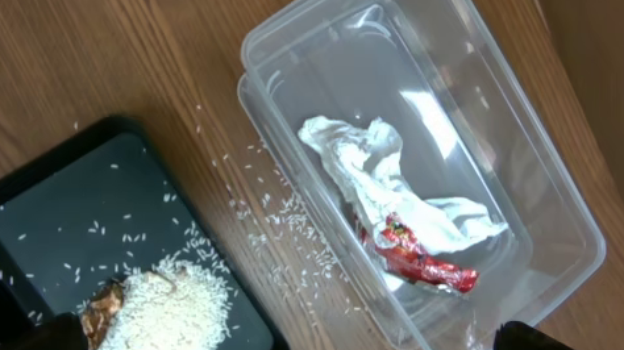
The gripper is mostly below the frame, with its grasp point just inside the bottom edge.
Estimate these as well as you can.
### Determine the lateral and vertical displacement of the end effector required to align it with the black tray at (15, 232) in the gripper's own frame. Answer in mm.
Left: 242 mm; down: 125 mm

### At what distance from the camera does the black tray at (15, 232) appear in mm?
369 mm

